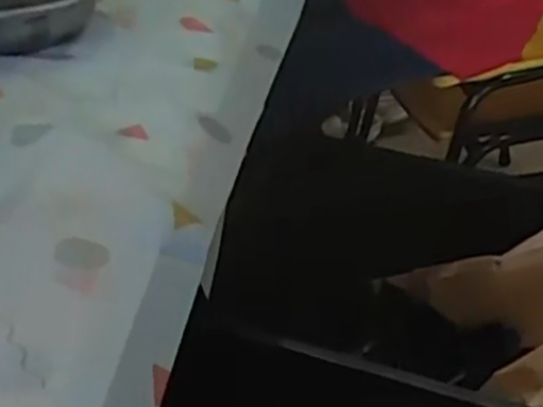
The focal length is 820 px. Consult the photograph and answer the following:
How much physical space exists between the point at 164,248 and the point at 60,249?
0.063m

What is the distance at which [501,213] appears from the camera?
107.6 cm

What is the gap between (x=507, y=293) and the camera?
105.7cm

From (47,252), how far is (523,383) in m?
0.607

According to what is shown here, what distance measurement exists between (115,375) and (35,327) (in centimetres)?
5.3

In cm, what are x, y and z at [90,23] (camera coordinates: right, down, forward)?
(-16.8, -16.8, 77.1)

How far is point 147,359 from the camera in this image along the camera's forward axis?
18.30 inches

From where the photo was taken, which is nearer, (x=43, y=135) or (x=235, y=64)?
(x=43, y=135)

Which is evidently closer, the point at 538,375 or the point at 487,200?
the point at 538,375

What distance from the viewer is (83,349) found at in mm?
453

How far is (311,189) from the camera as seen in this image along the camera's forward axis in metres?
1.052

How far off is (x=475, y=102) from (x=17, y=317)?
0.816 metres

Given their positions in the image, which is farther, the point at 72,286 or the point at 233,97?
the point at 233,97

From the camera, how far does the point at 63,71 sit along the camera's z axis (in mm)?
703

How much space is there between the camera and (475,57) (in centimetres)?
120.2

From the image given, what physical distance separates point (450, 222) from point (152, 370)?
67.9cm

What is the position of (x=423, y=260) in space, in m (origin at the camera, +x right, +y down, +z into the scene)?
(0.215, 0.081, 1.154)

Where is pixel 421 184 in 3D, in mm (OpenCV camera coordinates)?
(197, -25, 1065)

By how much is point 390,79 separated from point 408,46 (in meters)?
0.069

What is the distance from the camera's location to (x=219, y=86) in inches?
28.35

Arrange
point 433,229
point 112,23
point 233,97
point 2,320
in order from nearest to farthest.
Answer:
1. point 2,320
2. point 233,97
3. point 112,23
4. point 433,229

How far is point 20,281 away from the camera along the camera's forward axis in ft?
1.579

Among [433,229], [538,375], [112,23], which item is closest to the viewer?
[112,23]
